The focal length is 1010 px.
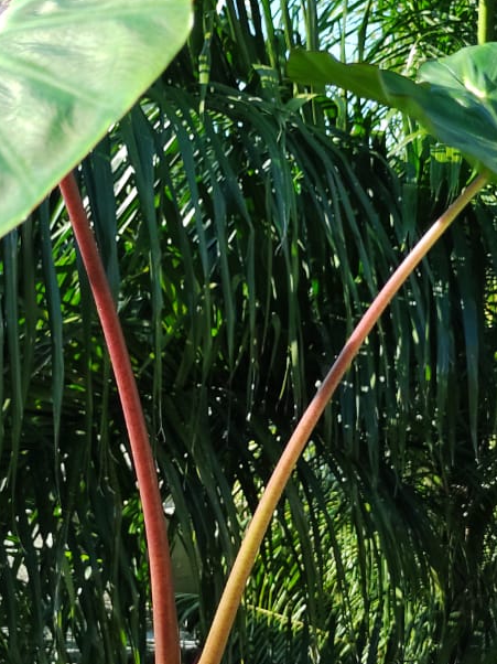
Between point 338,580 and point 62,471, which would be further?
point 338,580

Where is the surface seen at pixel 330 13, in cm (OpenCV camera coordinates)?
(14, -55, 180)

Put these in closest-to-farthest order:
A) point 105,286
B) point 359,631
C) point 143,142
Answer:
point 105,286 → point 143,142 → point 359,631

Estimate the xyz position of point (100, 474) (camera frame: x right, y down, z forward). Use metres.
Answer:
(-0.18, 0.17, 1.22)

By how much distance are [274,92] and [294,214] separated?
10.5 inches

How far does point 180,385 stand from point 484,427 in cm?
59

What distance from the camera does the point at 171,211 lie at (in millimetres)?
1210

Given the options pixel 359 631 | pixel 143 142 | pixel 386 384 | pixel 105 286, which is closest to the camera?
pixel 105 286

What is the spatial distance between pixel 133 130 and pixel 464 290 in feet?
1.64

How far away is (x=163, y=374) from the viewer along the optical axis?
138 cm

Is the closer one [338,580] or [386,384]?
[386,384]

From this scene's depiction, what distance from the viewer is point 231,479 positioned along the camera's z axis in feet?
4.73

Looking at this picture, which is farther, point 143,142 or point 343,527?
point 343,527

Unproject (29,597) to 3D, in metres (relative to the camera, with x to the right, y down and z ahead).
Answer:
(-0.28, 0.34, 1.28)

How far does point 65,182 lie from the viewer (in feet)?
1.95

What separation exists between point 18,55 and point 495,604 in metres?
1.63

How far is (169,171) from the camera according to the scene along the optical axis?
46.9 inches

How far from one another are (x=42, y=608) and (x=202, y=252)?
0.47m

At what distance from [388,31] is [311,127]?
2.02 ft

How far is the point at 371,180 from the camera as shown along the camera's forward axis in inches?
55.9

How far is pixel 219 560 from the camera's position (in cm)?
132

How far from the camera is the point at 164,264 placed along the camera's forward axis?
1304 mm

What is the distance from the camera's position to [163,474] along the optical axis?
1274mm
